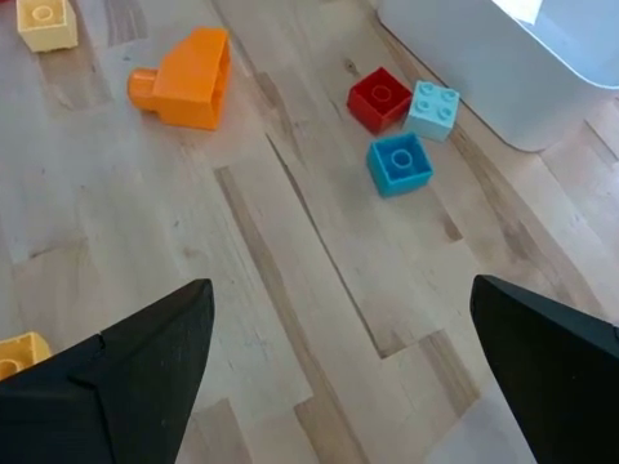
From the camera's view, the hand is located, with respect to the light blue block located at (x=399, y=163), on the left.
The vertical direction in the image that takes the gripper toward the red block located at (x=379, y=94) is up.
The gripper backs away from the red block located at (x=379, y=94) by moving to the left.
